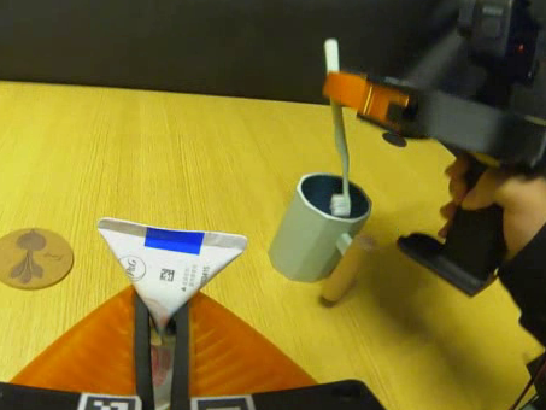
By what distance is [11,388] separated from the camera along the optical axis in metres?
0.064

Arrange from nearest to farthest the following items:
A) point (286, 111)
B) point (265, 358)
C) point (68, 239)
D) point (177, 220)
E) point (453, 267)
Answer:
point (265, 358) → point (453, 267) → point (68, 239) → point (177, 220) → point (286, 111)

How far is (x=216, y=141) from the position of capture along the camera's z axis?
0.583m

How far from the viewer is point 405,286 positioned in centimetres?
42.8

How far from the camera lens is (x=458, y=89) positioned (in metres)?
0.874

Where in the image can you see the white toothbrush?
(338, 129)

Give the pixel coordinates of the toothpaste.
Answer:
(169, 267)

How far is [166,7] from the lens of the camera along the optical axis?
1.790 ft

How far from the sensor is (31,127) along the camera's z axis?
47.5 cm

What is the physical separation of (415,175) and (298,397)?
0.642 m

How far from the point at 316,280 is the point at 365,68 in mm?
567

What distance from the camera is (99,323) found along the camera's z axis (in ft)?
0.357

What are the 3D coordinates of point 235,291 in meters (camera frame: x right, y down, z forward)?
(-0.032, 0.094, 0.362)

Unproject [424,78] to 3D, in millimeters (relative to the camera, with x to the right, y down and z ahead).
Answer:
(377, -308, 825)

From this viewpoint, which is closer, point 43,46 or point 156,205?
point 156,205

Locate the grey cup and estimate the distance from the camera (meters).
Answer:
(311,229), 0.339 meters

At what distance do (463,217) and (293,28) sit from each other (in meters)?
0.550

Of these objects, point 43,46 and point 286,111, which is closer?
point 43,46

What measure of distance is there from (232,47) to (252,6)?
0.314ft

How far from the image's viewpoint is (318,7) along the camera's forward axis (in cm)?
62.2
